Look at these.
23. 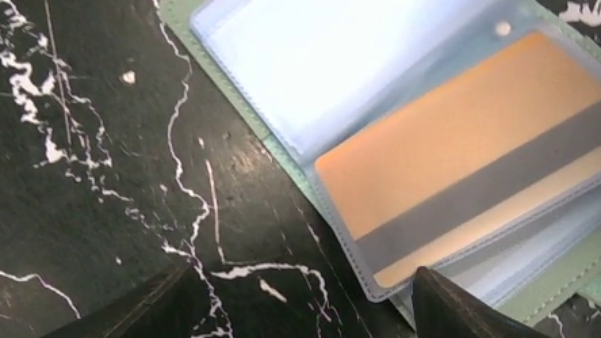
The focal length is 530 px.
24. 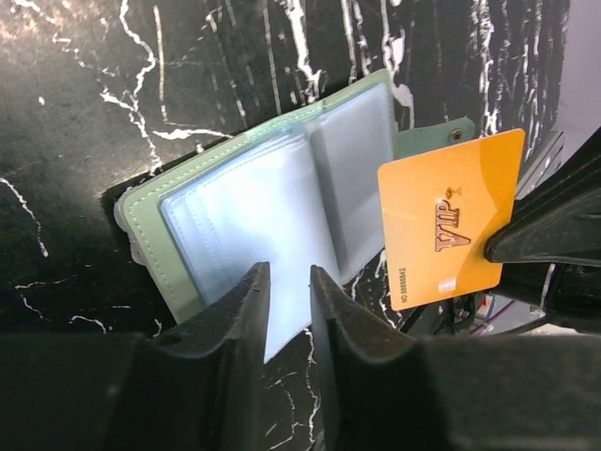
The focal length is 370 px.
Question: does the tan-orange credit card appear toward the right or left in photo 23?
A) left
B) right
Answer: B)

